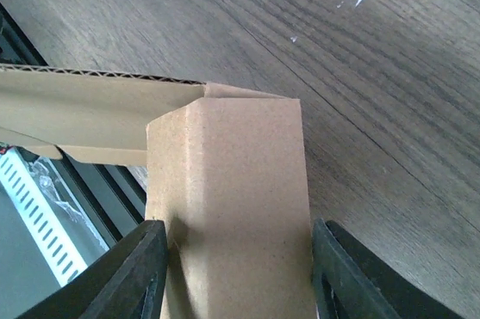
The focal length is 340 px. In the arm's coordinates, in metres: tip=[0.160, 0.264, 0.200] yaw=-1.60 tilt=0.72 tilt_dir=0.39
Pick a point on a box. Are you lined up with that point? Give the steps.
Box: at (221, 147)
Spot straight below the gripper: (239, 240)
Error right in the image ≈ -0.002 m
Error up in the image ≈ 0.026 m
Image right, in the arm's axes = (cos(yaw), sin(yaw)) = (cos(-1.60), sin(-1.60)) = (-0.029, -1.000)
Image up, in the arm's axes = (-sin(yaw), cos(yaw)) = (1.000, -0.029)
Move = error right · image right + error up · image up = -0.002 · (-0.029, -1.000) + 0.026 · (1.000, -0.029) = (0.026, 0.001) m
New position = tip + move = (0.160, 0.264) + (0.026, 0.001) = (0.186, 0.265) m
Length of the move = √(0.026² + 0.001²) = 0.026 m
Lined up (within 0.02 m)? 0.026 ≥ 0.02, so no
